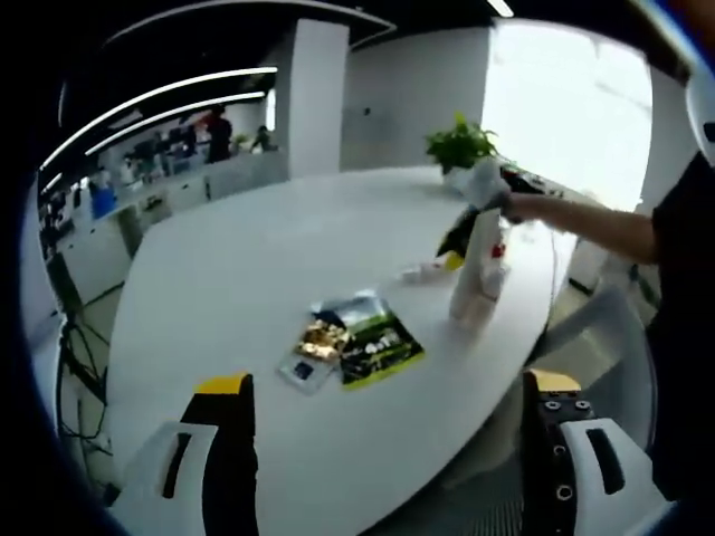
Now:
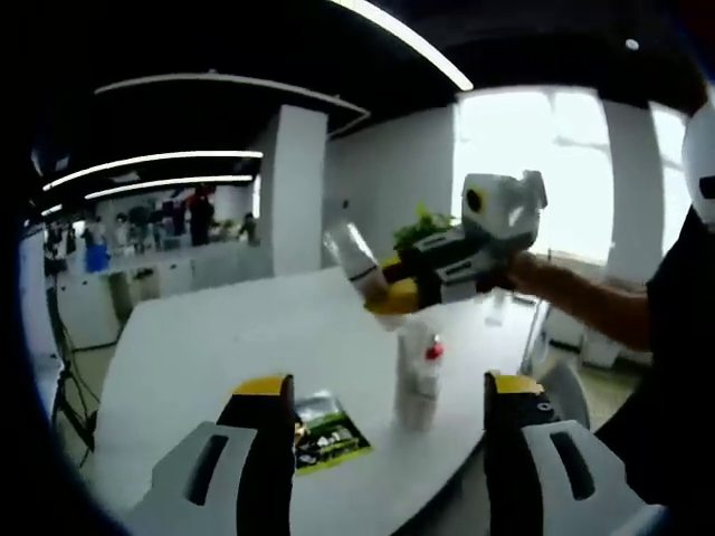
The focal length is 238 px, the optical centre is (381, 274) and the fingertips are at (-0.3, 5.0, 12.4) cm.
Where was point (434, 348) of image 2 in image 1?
[498, 246]
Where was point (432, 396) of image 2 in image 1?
[495, 298]
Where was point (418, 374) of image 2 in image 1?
[483, 273]
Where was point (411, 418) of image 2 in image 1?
[468, 320]
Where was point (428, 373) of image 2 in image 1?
[493, 272]
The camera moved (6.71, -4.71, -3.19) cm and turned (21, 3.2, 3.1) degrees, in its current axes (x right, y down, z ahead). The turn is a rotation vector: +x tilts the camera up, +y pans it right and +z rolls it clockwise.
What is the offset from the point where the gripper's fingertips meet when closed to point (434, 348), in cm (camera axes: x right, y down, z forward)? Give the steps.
In image 1: (498, 246)
Lens distortion: too large to triangulate
Depth by eye ≈ 33.9 cm
Right of the camera ≈ 7.9 cm
Down from the camera ≈ 11.2 cm
Offset = (right, down, depth) - fingertips = (7.9, 11.2, 33.9) - (-0.3, 5.0, 12.4) = (8.2, 6.2, 21.5) cm
Would closing now pinch that exact spot? no
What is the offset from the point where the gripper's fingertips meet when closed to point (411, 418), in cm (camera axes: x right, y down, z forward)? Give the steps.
In image 1: (468, 320)
Lens distortion: noticeable, but triangulation still works here
Without the rotation = (468, 320) rotated by (-21, -3.2, -3.1) degrees = (470, 415)
Disparity in x = 470 - 411 = 59 px
Pixels from centre = 470 - 381 = 89 px
Depth = (focal length · move right - pixels from centre · move ahead) / disparity = (238 · 6.71 - 89 · (-3.19)) / 59 = (1596.98 - (-283.91)) / 59 = 1880.89 / 59 = 31.9 cm
Right of the camera ≈ 4.7 cm
Down from the camera ≈ 22.3 cm
Offset = (right, down, depth) - fingertips = (4.7, 22.3, 31.9) - (-0.3, 5.0, 12.4) = (5.0, 17.3, 19.5) cm
Would closing now pinch that exact spot? no
